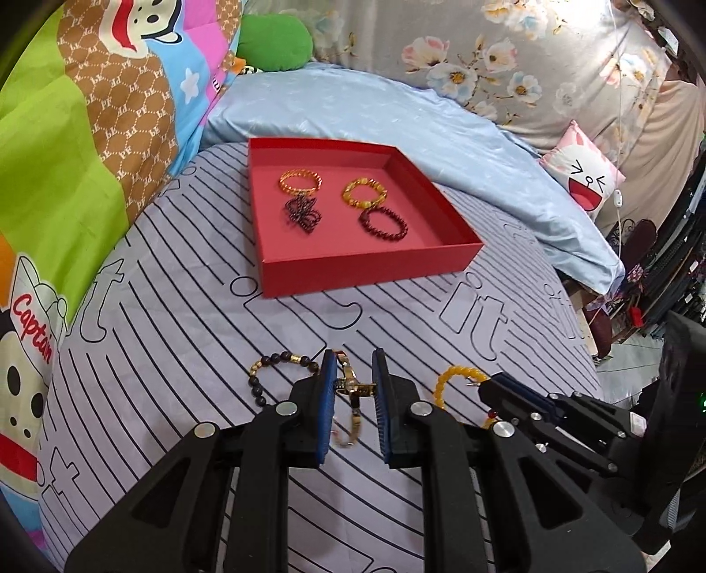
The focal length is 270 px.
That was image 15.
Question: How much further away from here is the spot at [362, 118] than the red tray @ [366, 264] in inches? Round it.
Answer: ~10 inches

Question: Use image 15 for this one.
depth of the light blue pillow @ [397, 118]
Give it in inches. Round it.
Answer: ~23 inches

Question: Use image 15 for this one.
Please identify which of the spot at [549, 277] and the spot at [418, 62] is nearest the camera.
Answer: the spot at [549, 277]

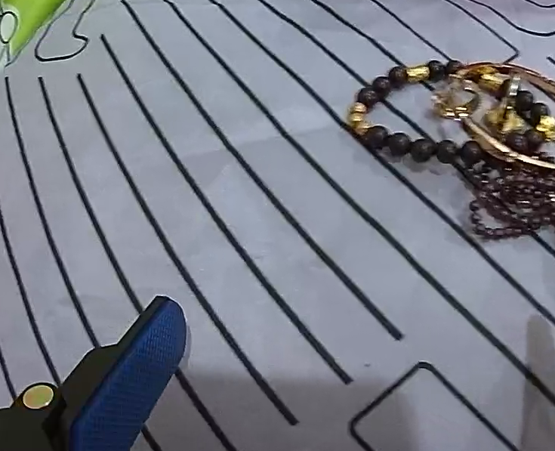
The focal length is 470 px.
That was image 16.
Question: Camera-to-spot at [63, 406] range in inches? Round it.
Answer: ~3 inches

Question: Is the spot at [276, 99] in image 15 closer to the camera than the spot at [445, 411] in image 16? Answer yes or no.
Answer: no

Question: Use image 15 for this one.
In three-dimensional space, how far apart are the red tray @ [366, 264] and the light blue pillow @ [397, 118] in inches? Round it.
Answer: ~21 inches

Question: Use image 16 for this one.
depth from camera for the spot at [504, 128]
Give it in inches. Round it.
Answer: ~6 inches

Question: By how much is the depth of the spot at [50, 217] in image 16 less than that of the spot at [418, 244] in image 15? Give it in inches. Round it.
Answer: 7 inches

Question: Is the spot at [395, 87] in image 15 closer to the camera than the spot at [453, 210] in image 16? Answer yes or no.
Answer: no

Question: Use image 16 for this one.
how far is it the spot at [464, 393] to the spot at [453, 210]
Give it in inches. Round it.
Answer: ~2 inches

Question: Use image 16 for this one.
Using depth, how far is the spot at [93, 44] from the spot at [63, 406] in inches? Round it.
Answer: ~7 inches

